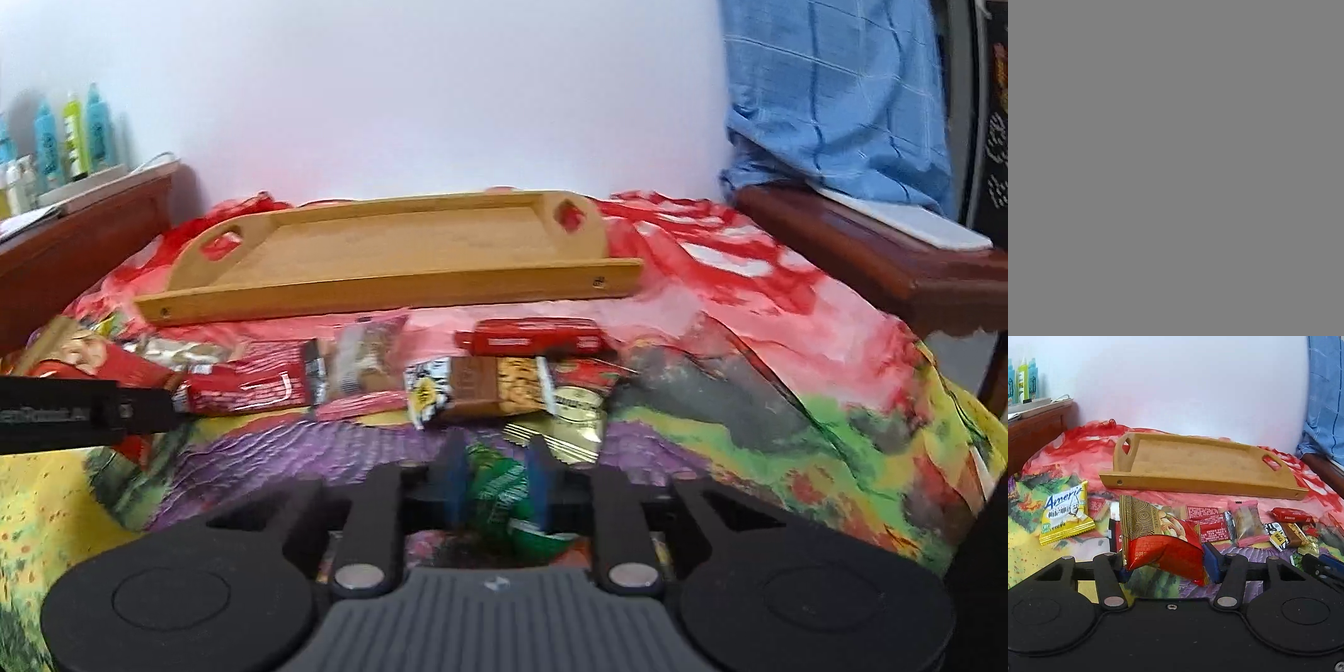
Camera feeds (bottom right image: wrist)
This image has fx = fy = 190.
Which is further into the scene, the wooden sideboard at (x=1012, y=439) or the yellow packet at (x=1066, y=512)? The wooden sideboard is farther.
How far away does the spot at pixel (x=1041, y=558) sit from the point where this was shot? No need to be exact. Approximately 17 cm.
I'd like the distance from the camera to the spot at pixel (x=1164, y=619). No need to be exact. About 5 cm from the camera.
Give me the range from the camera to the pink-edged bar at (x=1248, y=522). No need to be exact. 23 cm or so.
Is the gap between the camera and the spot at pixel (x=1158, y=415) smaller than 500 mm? no
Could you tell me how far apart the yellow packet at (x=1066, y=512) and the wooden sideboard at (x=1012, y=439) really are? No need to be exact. They're about 31 cm apart.
